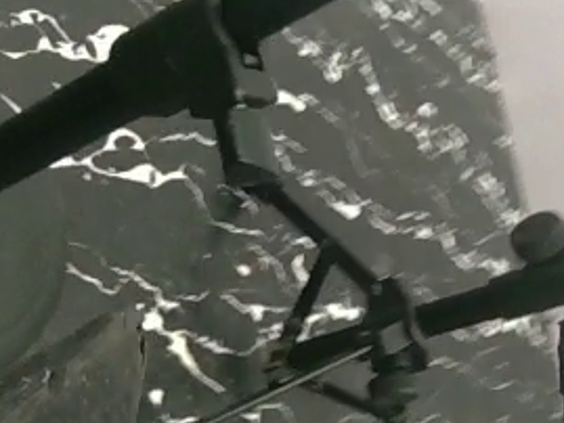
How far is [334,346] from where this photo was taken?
13.62 inches

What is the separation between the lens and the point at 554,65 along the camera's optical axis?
0.827 metres

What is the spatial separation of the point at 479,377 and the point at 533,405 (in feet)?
0.330

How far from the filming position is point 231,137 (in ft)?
0.584

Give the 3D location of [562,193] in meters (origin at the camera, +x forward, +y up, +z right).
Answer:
(0.785, 0.017, 0.275)

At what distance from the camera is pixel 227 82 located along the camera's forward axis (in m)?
0.175

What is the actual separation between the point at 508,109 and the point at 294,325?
0.546m

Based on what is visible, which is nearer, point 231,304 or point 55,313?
point 55,313

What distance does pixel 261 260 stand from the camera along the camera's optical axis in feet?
1.369

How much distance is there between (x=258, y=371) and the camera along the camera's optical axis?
38.7cm

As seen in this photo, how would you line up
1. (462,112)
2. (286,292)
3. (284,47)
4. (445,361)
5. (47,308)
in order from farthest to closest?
1. (462,112)
2. (445,361)
3. (284,47)
4. (286,292)
5. (47,308)

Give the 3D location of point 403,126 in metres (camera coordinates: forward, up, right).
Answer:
(0.617, 0.064, 0.092)

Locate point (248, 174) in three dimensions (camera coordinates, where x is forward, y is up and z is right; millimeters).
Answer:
(185, 8, -7)

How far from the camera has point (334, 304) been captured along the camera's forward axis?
1.505 feet

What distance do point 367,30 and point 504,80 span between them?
0.952ft

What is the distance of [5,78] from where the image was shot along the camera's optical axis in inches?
12.74

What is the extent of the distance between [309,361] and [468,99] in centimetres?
47.1

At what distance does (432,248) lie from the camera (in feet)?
1.930

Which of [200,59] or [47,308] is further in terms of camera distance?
[47,308]

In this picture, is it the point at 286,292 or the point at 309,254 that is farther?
the point at 309,254

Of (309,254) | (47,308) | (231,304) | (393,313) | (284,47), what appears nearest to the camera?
(47,308)

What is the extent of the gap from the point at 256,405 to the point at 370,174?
23.6 centimetres

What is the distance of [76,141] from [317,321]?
0.250m
